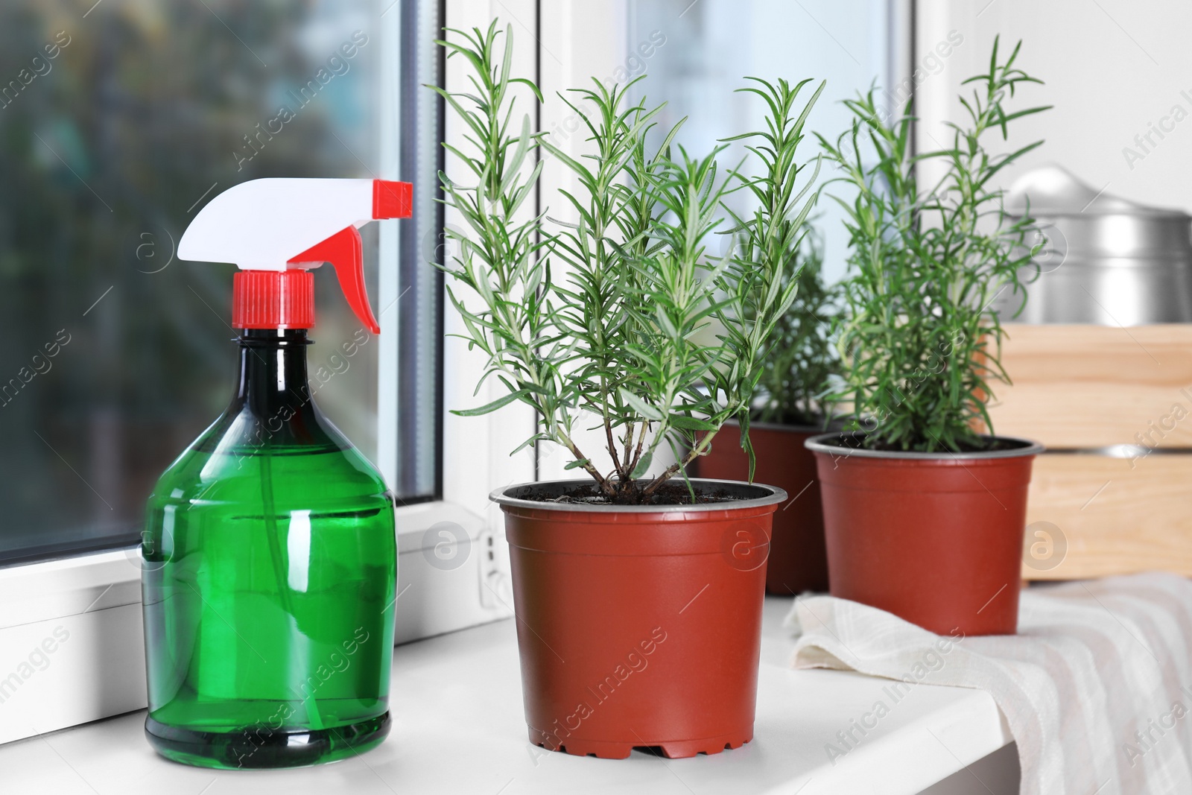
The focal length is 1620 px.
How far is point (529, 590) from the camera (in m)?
0.73
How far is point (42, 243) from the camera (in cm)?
78.3
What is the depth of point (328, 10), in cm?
92.3
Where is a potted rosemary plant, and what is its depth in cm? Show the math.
Position in the image: (645, 387)
Edge pixels: (585, 89), (663, 751)
Size in pixels = √((663 - 585)² + (751 - 89)²) = 667 px
True size ≈ 29.8 cm
Distance from the camera = focal length · true size / size in pixels = 1620 · 29.8 / 667 = 72.4 cm
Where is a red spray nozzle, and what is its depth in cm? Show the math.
Position in the image: (290, 229)
Edge pixels: (180, 258), (409, 212)
Size in pixels = √((409 - 180)² + (258 - 212)²) = 234 px
True size ≈ 10.2 cm
Distance from the camera = focal length · true size / size in pixels = 1620 · 10.2 / 234 = 70.6 cm
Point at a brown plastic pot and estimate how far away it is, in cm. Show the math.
Position in the image: (639, 618)
Edge pixels: (627, 506), (653, 746)
Size in pixels = √((653 - 627)² + (746 - 506)²) = 241 px
True size ≈ 10.6 cm
Distance from the camera = focal length · true size / size in pixels = 1620 · 10.6 / 241 = 71.3 cm
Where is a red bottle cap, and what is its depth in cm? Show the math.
Position in the image: (273, 299)
Edge pixels: (232, 300), (314, 298)
Size in pixels = √((314 - 232)² + (300 - 298)²) = 82 px
True size ≈ 3.6 cm
Distance from the camera = focal length · true size / size in pixels = 1620 · 3.6 / 82 = 71.1 cm
